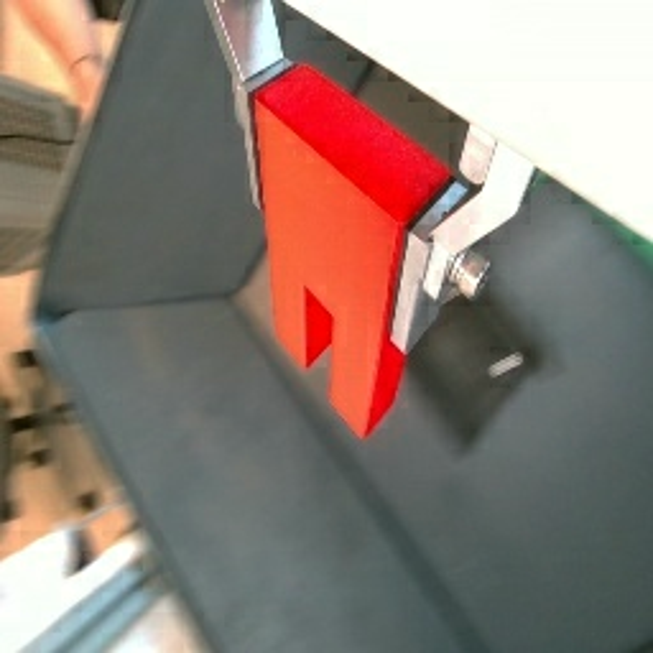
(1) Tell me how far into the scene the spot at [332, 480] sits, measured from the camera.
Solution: Close to 0.474 m.
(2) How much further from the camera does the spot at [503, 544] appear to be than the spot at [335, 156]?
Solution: Roughly 0.299 m farther from the camera.
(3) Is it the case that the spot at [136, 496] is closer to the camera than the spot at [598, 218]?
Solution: No.
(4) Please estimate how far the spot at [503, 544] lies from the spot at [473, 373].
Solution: Around 0.143 m, point to point.
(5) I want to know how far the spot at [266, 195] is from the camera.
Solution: 0.150 m.
